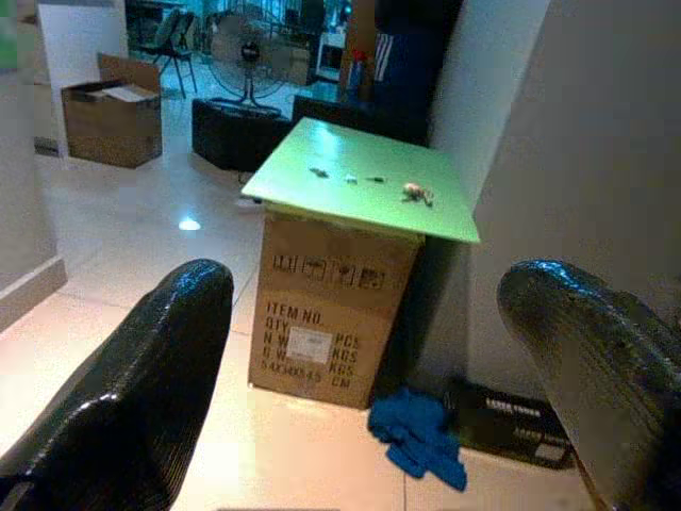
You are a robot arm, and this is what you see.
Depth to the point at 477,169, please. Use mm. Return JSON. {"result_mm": 922}
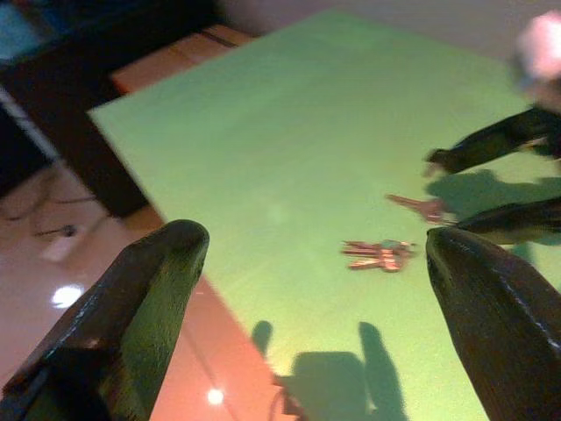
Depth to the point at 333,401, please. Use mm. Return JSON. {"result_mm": 223}
